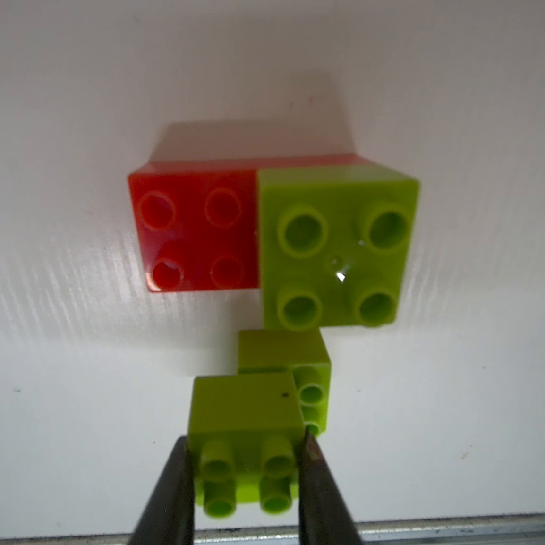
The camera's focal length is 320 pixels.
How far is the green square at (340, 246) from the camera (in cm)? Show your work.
Physical size ≈ 3.1 cm
Opposite edges: (259, 248), (409, 246)
Size in the image = √((409 − 259)² + (248 − 246)²) = 150 px
Depth = focal length × physical size ÷ size in the image = 320 × 3.1 ÷ 150 = 6.6 cm
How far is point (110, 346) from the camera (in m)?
0.121
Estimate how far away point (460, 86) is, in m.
0.092
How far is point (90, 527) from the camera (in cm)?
16.4
